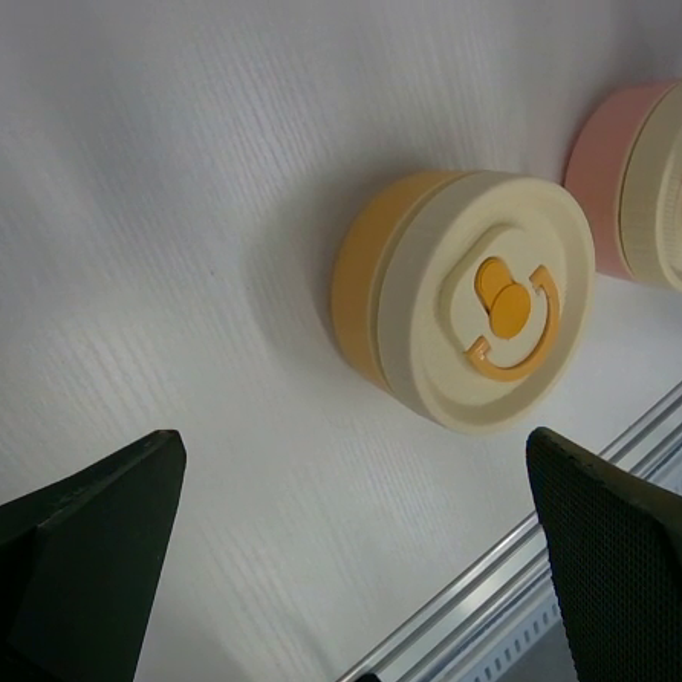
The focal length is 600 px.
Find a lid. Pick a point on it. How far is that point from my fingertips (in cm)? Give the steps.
Where the fingertips would meet: at (349, 445), depth ≈ 14.9 cm
Lid: at (488, 276), depth ≈ 24.4 cm
Forward = object depth - fingertip depth = 24.4 - 14.9 = 9.5 cm
Right of the fingertips ≈ 5.7 cm
Down from the fingertips ≈ -5.7 cm
Straight-line distance = √(forward² + right² + down²) = √(9.5² + 5.7² + (-5.7)²) = 12.5 cm
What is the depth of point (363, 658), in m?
0.383
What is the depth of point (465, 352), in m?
0.255
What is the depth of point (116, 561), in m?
0.110
